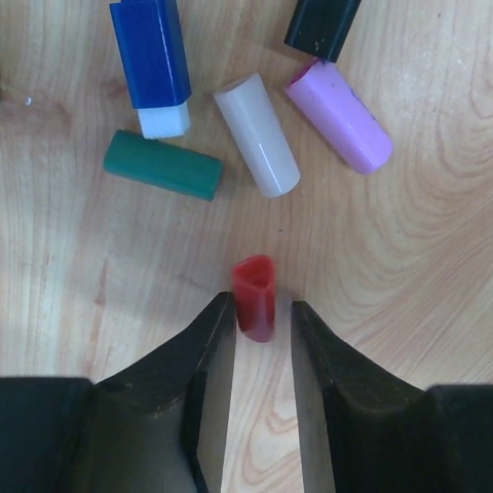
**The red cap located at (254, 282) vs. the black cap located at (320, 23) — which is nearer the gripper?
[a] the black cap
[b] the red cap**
b

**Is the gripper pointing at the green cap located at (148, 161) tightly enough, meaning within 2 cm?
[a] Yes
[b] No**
b

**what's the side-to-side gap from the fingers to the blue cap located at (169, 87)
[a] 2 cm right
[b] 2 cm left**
b

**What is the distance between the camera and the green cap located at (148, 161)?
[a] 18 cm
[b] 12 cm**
b

